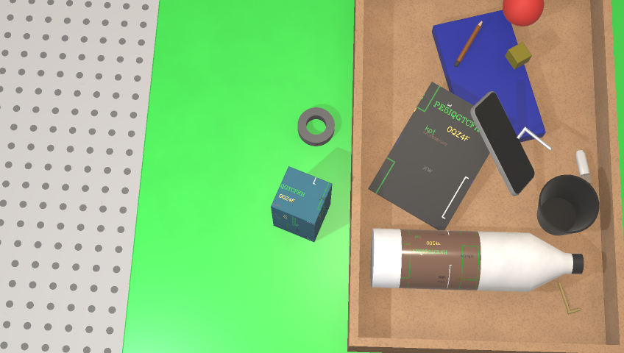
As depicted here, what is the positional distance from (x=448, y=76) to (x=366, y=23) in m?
0.165

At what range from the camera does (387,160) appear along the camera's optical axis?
162.8 cm

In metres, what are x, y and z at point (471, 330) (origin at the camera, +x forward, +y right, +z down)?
(1.587, 0.239, 0.232)

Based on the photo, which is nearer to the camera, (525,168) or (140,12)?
(525,168)

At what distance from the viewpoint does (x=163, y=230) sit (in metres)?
1.630

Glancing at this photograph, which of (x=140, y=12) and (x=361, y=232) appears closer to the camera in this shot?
(x=361, y=232)

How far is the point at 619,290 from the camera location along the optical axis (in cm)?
153.2

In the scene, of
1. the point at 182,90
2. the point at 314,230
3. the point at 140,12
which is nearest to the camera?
the point at 314,230

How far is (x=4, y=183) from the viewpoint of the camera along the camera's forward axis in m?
2.356

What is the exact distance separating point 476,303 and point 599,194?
0.857ft

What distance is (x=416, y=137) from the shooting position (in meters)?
1.630

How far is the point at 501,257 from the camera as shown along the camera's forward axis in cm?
152.8

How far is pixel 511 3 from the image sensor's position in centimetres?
165.0

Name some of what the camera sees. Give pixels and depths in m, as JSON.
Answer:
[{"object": "cup", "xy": [567, 205], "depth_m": 1.636}]

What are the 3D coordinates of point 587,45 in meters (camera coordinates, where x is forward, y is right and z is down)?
(1.712, 0.447, -0.212)

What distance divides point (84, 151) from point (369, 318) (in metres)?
1.024

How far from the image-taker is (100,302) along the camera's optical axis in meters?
2.285

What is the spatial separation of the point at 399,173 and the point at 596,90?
1.141 ft
